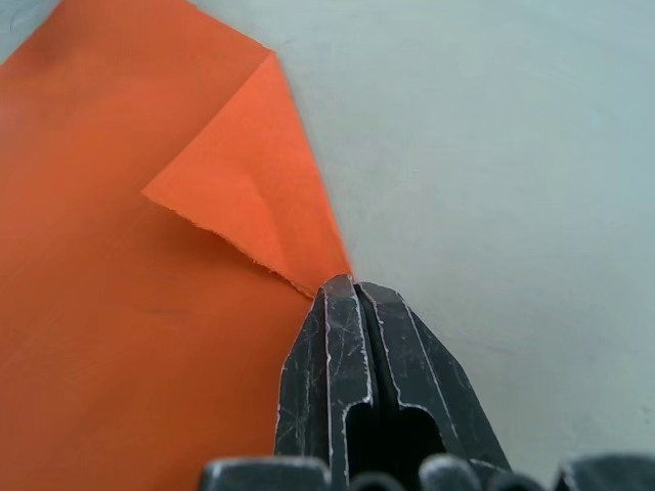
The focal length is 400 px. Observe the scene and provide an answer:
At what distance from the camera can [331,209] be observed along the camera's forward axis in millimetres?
117

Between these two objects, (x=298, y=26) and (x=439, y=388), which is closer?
(x=439, y=388)

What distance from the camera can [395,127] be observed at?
0.445ft

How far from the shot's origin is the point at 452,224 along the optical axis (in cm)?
12.2

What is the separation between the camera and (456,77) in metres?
0.145

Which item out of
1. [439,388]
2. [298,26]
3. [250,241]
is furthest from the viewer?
[298,26]

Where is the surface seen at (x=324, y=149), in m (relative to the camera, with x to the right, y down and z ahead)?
(-0.001, -0.030, 0.131)

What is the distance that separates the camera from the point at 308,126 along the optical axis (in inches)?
5.24

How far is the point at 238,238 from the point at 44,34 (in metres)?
0.118

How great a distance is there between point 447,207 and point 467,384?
0.071 meters

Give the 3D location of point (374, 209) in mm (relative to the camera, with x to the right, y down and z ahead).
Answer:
(14, -10, 123)

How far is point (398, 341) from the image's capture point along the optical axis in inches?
2.66

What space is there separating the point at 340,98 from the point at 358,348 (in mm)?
101

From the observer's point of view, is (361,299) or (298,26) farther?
(298,26)

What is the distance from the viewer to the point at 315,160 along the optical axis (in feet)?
0.409

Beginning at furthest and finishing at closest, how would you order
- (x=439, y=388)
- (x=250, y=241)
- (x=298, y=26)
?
(x=298, y=26)
(x=250, y=241)
(x=439, y=388)

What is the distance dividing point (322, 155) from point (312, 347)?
7.6cm

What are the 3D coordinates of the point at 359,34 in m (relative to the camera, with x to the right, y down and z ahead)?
(0.012, -0.080, 0.153)

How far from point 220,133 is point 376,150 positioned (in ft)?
0.162

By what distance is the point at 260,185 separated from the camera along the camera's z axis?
0.114 metres

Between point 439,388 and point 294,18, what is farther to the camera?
point 294,18

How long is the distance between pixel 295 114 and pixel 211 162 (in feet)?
0.108

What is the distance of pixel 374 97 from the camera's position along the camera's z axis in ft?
0.463
